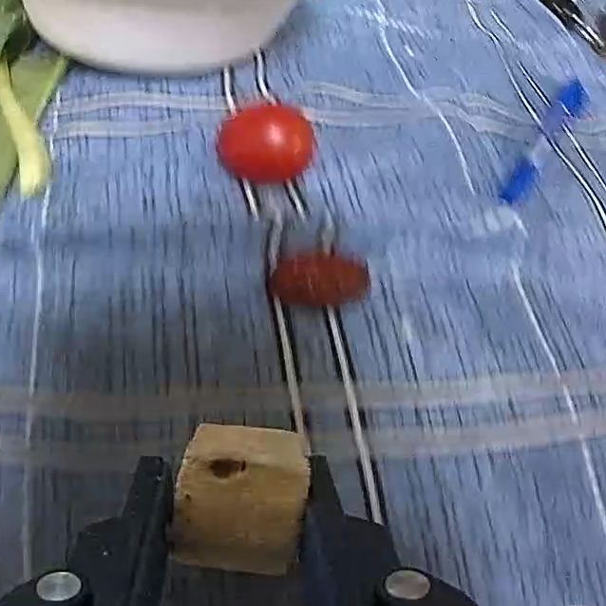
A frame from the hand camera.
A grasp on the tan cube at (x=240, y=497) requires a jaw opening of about 0.025 meters.
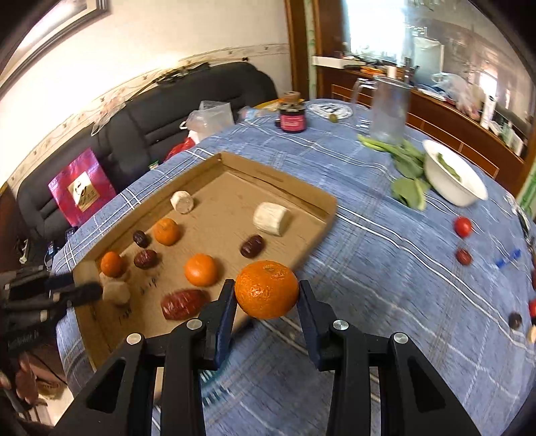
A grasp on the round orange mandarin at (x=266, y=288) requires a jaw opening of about 0.035 meters.
